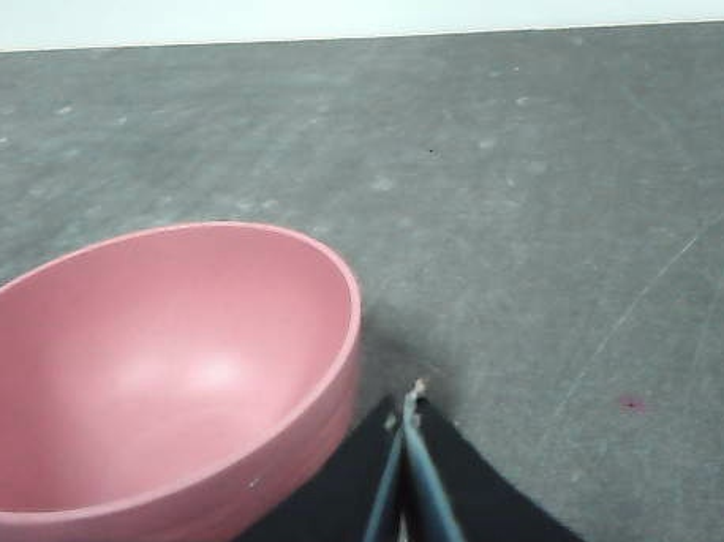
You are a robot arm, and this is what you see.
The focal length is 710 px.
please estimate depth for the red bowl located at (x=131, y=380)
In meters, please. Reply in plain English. Relative to the camera, the red bowl located at (x=131, y=380) sits at a depth of 0.31 meters.
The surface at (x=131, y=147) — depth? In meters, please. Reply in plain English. The surface at (x=131, y=147) lies at roughly 0.59 meters from the camera.
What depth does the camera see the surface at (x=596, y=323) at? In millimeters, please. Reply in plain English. The surface at (x=596, y=323) has a depth from the camera of 326 millimeters.
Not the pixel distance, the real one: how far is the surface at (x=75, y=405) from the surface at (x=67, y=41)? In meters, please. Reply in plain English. A string stretched from the surface at (x=75, y=405) to the surface at (x=67, y=41) would measure 0.71 meters.
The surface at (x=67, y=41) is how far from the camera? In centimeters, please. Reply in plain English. Along the camera's viewing axis, the surface at (x=67, y=41) is 88 centimeters out.
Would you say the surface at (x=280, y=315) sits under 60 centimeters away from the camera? Yes
